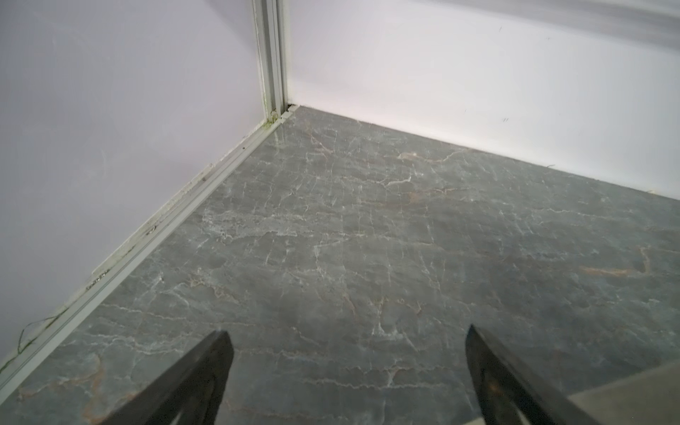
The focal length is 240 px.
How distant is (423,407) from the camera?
0.516 feet

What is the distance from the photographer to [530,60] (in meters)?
0.337

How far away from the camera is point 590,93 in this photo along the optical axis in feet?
1.118

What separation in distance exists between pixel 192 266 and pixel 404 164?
280mm

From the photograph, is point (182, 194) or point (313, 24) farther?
point (313, 24)

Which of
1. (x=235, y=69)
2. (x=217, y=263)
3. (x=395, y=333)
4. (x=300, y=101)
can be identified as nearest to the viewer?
(x=395, y=333)

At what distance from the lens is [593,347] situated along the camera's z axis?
0.195 meters

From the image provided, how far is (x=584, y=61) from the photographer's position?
324 mm

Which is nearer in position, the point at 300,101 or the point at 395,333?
the point at 395,333

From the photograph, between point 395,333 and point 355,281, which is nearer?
point 395,333

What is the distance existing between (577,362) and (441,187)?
19.8 cm

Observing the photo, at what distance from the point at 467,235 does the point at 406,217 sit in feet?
0.225

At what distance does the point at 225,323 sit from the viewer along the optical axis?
0.179 metres

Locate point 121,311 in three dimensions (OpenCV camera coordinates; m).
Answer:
(-0.166, 0.071, 0.177)

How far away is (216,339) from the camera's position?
83 mm

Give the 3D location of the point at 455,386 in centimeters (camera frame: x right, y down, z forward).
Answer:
(7.8, 11.6, 16.7)

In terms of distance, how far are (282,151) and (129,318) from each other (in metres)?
0.233

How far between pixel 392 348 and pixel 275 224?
6.01 inches

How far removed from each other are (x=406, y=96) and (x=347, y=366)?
38.2 cm

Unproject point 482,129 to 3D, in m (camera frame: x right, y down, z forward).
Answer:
(0.234, -0.127, 0.404)

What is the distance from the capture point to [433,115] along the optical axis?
412 mm

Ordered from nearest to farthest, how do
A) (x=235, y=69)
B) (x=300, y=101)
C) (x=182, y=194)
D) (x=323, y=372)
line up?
(x=323, y=372), (x=182, y=194), (x=235, y=69), (x=300, y=101)

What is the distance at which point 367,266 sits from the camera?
22.5cm
